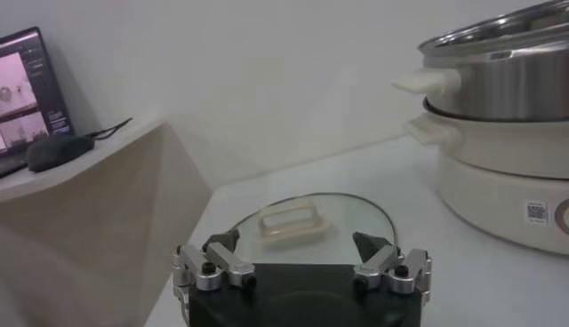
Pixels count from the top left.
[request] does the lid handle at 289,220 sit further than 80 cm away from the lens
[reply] Nope
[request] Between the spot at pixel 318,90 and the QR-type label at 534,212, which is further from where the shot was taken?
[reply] The spot at pixel 318,90
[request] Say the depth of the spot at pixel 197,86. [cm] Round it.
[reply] 65 cm
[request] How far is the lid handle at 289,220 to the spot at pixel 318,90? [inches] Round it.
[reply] 13 in
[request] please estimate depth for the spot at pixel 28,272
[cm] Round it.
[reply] 84 cm
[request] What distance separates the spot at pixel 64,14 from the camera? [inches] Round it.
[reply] 24 in
